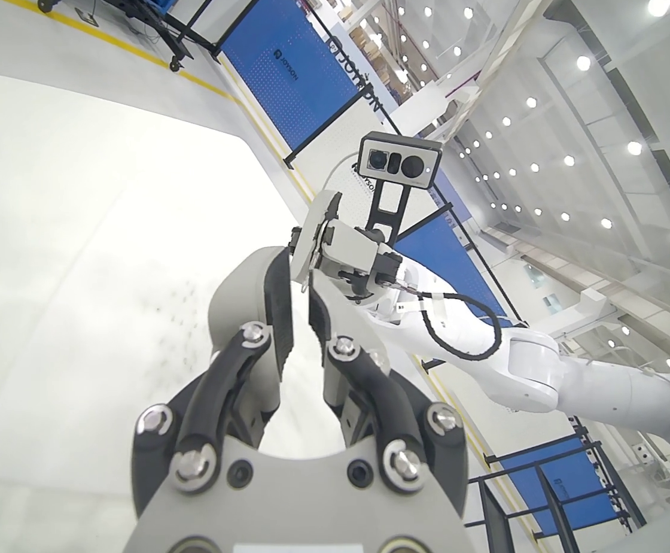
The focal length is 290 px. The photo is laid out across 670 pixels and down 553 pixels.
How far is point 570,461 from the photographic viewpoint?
3093 mm

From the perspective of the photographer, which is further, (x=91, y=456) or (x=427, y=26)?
(x=427, y=26)

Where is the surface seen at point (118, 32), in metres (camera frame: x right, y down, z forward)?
(-1.411, -1.613, 1.620)

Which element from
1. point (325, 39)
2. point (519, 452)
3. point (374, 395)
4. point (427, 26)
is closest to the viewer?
point (374, 395)

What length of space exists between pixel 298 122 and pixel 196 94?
107.0 cm

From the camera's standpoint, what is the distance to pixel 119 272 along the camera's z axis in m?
0.256

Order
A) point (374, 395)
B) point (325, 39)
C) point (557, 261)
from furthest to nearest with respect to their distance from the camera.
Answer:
point (557, 261), point (325, 39), point (374, 395)

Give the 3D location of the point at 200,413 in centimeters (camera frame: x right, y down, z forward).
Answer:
(-3.2, 3.3, 6.5)

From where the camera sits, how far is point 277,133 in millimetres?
2979

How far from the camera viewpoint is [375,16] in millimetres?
5264

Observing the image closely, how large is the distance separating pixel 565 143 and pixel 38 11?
643.8 cm

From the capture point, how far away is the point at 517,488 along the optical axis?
3.290 metres

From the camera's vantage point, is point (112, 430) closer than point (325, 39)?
Yes

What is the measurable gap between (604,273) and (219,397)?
707.0 cm

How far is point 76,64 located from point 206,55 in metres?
1.829

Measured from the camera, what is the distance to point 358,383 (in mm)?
81

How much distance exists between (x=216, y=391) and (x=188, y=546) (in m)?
0.031

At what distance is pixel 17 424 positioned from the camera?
0.149m

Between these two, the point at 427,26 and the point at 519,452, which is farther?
the point at 427,26

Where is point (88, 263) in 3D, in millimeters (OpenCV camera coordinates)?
(-225, -12, 234)

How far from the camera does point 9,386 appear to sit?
154mm

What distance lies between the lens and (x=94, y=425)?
0.185 meters

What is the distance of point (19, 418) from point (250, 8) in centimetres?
374.9
